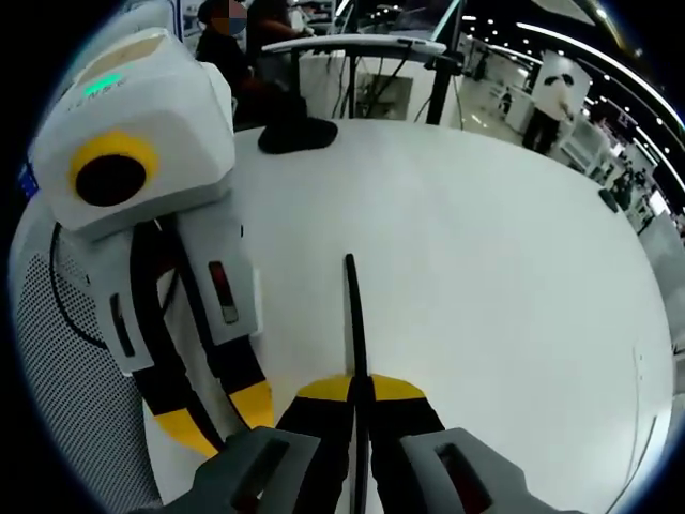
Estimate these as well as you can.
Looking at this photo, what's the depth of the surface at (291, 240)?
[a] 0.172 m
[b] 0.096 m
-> a
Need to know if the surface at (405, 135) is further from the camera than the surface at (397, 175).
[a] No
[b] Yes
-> b
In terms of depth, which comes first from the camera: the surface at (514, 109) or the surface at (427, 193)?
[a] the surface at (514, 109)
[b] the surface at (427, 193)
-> b
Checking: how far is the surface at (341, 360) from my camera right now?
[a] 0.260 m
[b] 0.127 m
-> b
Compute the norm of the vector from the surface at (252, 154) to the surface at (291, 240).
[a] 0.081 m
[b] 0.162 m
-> b
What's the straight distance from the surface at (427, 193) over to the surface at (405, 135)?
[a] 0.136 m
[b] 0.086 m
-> a
